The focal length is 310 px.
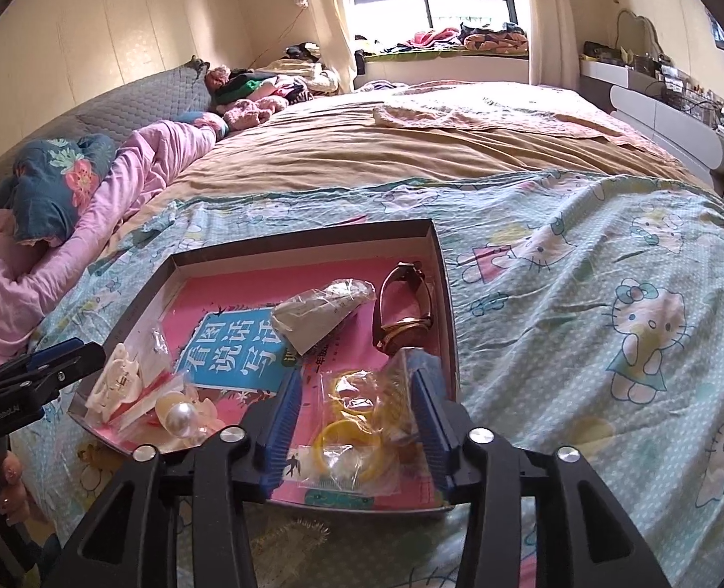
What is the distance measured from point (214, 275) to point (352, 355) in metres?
0.210

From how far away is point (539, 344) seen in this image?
0.585 ft

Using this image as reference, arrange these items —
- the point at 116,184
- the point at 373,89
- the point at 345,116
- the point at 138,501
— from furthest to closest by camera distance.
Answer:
1. the point at 373,89
2. the point at 345,116
3. the point at 116,184
4. the point at 138,501

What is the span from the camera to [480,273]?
0.245 m

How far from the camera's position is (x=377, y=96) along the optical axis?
3.773 ft

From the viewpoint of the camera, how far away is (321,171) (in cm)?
51.8

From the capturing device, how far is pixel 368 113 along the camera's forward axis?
0.882 m

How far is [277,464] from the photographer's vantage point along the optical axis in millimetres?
76

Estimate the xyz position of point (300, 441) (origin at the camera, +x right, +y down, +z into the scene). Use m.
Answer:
(-0.037, 0.089, 0.168)

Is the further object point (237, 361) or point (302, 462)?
point (237, 361)

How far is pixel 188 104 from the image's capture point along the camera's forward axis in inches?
56.76

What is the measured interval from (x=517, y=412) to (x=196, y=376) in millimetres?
235

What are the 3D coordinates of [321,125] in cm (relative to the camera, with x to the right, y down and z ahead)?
(-12.6, -54.1, 86.6)

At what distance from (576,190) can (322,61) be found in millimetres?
2419

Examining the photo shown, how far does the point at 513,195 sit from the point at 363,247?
196 mm

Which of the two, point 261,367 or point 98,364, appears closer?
point 98,364

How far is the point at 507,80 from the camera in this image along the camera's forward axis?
188.0cm

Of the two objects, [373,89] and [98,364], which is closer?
[98,364]

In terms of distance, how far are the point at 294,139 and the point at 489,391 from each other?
33.21 inches

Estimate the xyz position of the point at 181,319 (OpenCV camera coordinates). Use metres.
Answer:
(-0.188, 0.026, 0.278)

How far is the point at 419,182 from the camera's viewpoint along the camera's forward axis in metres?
0.392

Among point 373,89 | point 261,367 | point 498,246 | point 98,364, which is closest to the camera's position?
point 98,364

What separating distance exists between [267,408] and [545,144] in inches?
24.18
